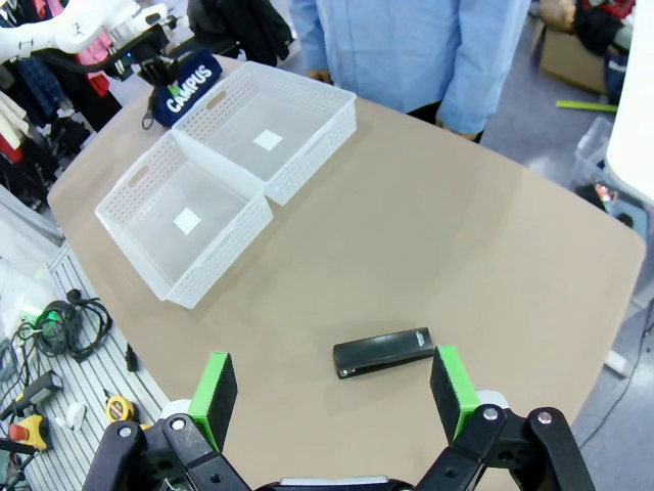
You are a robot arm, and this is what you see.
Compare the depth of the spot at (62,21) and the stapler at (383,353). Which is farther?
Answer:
The more distant is the spot at (62,21).
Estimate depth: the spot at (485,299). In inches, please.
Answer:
17.3 inches from the camera.
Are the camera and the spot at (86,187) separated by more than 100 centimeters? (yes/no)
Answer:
No
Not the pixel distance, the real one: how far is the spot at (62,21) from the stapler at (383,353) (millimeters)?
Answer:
They're about 812 millimeters apart.
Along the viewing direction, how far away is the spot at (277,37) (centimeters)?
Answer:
Roughly 214.5 centimeters from the viewpoint.
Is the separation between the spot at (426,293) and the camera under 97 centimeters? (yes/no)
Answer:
Yes
